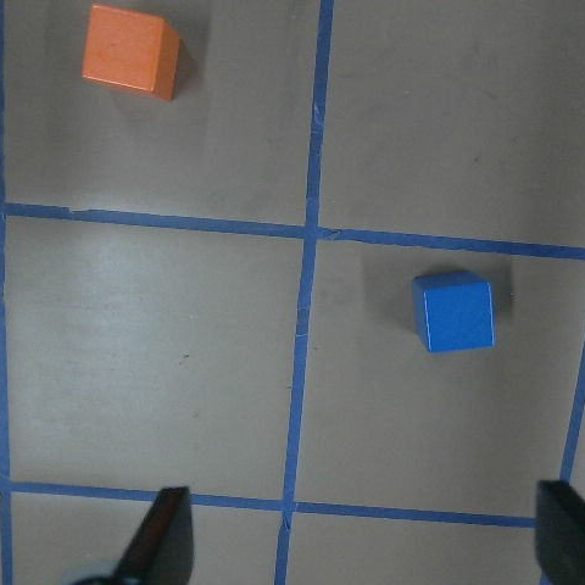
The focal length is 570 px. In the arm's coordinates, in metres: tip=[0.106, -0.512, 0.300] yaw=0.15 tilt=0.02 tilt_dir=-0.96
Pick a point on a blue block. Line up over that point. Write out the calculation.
Blue block: pixel (452, 301)
Spot straight below the gripper: (331, 317)
Gap right in the picture: about 0.087 m
Gap up in the picture: about 0.018 m
Picture right, in the arm's axes = (cos(yaw), sin(yaw)) = (cos(0.15), sin(0.15)) = (0.989, 0.149)
Picture up, in the arm's axes = (-sin(yaw), cos(yaw)) = (-0.149, 0.989)
Move = gap right * picture right + gap up * picture up = 0.087 * (0.989, 0.149) + 0.018 * (-0.149, 0.989) = (0.083, 0.031) m
New position = tip + move = (0.106, -0.512) + (0.083, 0.031) = (0.189, -0.481) m
Distance to move = sqrt(0.083^2 + 0.031^2) = 0.089 m
Lined up before moving (within 0.02 m)? 0.089 >= 0.02, so no
